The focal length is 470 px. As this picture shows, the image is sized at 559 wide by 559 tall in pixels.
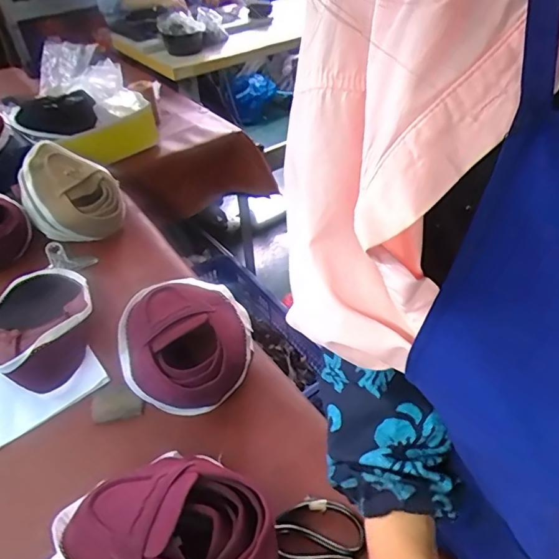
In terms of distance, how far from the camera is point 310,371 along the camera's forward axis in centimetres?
136.4

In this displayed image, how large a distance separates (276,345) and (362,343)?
1235mm

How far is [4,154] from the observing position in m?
1.172

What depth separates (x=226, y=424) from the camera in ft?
2.031

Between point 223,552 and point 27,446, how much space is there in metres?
0.343

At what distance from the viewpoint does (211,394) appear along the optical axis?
23.14 inches

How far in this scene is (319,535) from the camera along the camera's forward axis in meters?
0.502

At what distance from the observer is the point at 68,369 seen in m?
0.692

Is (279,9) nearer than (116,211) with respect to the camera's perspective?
No

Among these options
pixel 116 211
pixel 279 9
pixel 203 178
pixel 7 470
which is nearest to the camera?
pixel 7 470

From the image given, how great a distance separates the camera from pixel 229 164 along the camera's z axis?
1.400 m

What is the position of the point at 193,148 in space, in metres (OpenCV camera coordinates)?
(-0.243, -0.372, 1.336)

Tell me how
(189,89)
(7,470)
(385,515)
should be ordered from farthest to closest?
(189,89), (7,470), (385,515)

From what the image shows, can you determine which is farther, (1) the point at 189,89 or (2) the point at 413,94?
(1) the point at 189,89

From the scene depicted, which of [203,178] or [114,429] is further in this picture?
[203,178]

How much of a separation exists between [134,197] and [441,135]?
0.990 metres

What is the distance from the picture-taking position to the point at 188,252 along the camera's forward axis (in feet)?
7.074

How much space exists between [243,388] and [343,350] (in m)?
0.422

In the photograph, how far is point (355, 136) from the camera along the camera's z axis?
0.733 ft

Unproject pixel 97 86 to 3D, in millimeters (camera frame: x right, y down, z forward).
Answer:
(-486, -516, 1255)

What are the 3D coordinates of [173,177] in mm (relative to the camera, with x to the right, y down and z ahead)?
(-285, -275, 1272)

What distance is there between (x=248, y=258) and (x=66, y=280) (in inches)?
41.25
